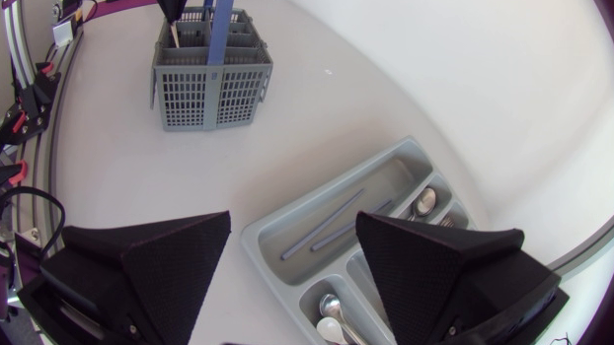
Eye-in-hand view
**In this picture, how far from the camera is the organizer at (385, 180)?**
That's 0.390 m.

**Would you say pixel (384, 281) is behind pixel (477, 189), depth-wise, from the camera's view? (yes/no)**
No.

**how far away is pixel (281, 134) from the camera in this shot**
0.361 m.

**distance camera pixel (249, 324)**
Depth: 0.199 m.

